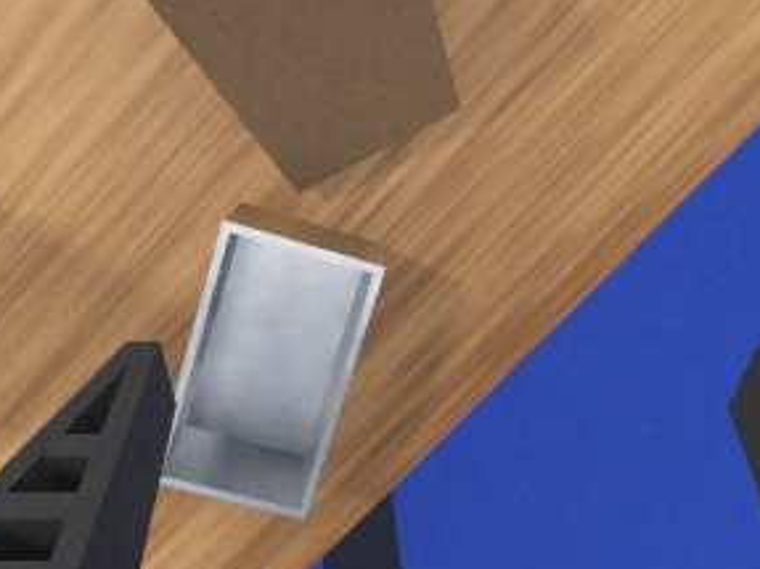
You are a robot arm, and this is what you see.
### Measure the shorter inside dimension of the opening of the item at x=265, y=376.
approx. 1.5 inches

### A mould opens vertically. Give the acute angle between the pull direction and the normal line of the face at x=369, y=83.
approx. 53°

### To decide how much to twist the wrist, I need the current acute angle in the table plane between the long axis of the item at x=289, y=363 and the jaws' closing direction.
approx. 73°

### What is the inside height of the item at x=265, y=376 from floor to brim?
approx. 1.3 inches

